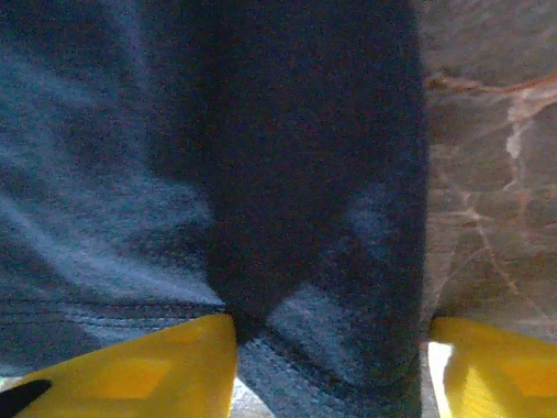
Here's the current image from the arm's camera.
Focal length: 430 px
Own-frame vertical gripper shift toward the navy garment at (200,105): up
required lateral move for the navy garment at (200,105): left
